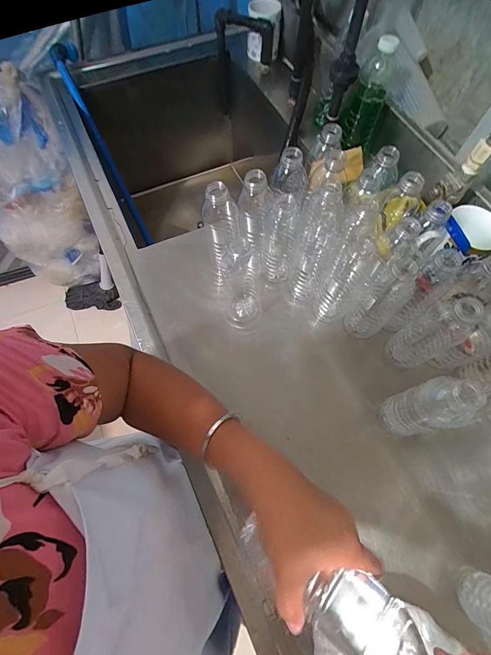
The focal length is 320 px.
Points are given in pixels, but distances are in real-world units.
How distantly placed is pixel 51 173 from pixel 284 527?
1.288 metres

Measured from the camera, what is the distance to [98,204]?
644 mm

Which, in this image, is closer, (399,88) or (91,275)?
(399,88)

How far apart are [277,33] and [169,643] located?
3.677 feet

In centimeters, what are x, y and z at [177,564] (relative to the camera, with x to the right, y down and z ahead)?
(-5.7, 20.0, 27.0)

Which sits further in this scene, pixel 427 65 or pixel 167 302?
pixel 427 65

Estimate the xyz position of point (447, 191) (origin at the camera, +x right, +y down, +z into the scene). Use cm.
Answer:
(30.5, -20.5, 48.5)

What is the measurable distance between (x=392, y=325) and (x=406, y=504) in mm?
259

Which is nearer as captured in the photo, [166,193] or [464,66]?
[464,66]

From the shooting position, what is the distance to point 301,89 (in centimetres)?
72.2

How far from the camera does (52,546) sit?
0.608ft

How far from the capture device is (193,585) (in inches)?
11.83

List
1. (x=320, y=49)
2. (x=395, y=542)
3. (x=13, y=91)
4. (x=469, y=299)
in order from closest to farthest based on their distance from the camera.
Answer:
(x=469, y=299) → (x=395, y=542) → (x=320, y=49) → (x=13, y=91)

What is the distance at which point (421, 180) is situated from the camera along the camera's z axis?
452 millimetres

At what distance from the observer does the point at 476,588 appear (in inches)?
14.97

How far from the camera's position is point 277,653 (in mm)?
375

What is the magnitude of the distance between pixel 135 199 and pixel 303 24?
28.21 inches

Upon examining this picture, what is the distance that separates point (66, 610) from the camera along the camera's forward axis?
0.177 m

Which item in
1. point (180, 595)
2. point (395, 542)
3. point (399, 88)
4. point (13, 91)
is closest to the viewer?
point (180, 595)

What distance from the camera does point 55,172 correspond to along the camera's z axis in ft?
3.592

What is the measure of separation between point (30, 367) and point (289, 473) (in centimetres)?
23.2

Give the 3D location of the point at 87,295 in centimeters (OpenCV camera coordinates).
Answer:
(-73.9, -15.1, 150.0)

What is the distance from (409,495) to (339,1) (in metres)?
1.077
